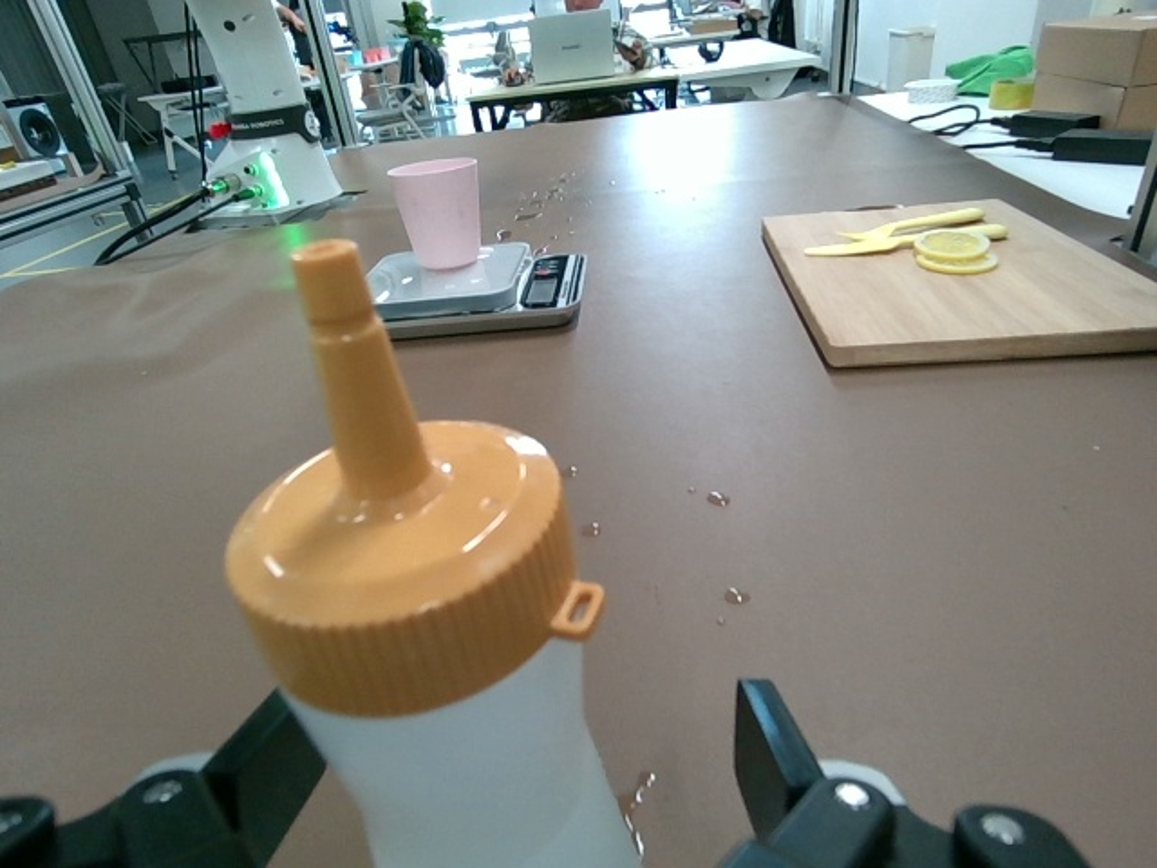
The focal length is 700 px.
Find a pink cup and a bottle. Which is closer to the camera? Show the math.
Pink cup: pixel (436, 190), depth ≈ 57.4 cm
Bottle: pixel (420, 613), depth ≈ 9.1 cm
Depths: 9.1 < 57.4
Closer: bottle
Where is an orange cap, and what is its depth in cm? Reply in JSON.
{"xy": [400, 568], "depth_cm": 9.4}
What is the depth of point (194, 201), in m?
1.02
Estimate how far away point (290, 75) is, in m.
1.04
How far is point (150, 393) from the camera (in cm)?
54.9
